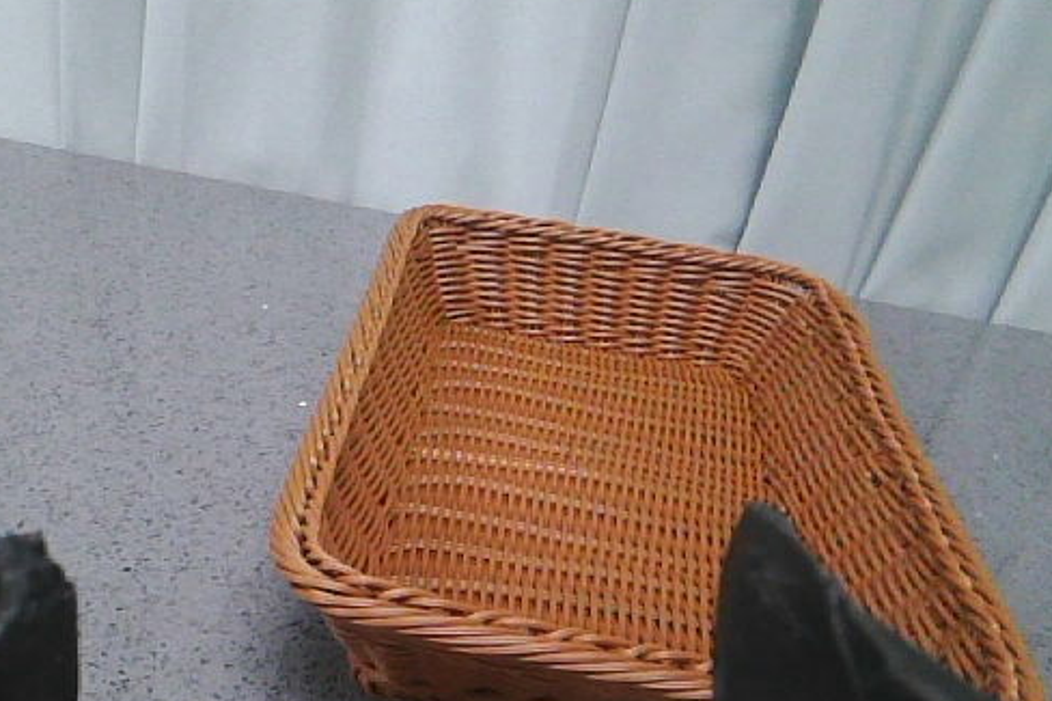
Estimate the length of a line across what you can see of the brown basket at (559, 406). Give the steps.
Real span ≈ 24.5 cm
Edges: (307, 431), (974, 548)
Span in pixels = √((974 − 307)² + (548 − 431)²) = 677 px
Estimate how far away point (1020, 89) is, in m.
0.674
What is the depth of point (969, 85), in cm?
67.0
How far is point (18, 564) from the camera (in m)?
0.091
